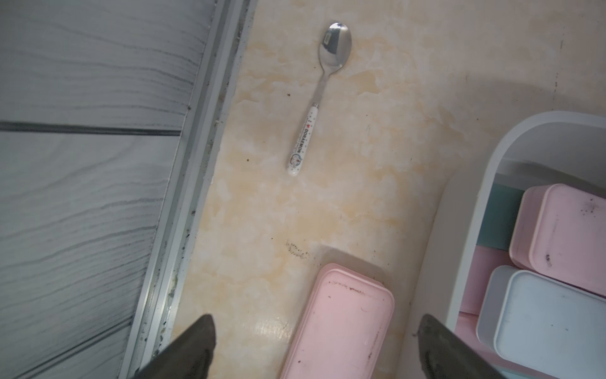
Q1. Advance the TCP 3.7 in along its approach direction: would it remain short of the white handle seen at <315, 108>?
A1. Yes.

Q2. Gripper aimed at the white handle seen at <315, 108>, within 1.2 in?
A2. No.

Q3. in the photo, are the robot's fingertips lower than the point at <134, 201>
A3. Yes.

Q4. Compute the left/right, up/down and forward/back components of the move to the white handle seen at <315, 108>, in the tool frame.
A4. Right 0.3 in, then up 2.5 in, then forward 8.3 in.

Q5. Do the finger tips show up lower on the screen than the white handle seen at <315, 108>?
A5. Yes.

